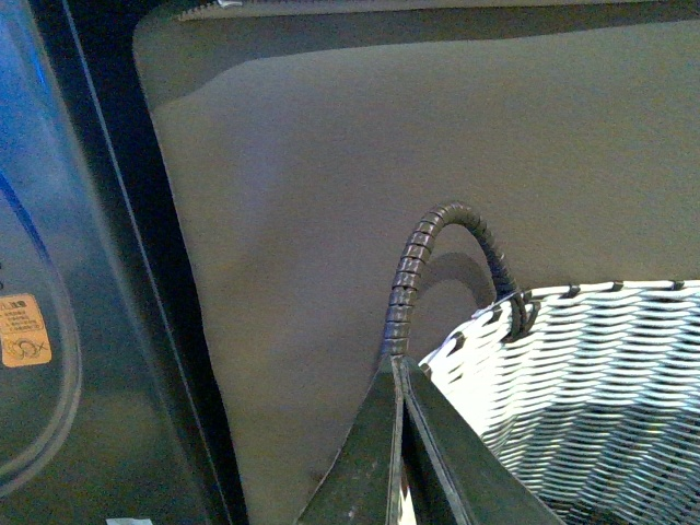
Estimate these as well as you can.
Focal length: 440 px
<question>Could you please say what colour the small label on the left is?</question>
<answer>Orange</answer>
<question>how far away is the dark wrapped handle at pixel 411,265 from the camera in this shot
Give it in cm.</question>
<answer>18.1cm.</answer>
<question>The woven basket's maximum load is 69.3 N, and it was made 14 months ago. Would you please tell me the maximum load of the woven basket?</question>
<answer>The woven basket's maximum load is 69.3 N.</answer>
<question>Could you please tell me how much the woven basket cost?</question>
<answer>I can't tell the basket's price from this photo.</answer>
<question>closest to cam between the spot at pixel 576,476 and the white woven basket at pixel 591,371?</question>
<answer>the white woven basket at pixel 591,371</answer>
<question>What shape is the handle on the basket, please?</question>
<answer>A curved arch</answer>
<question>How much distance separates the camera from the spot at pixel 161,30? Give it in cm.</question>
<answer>Somewhere near 22.4cm.</answer>
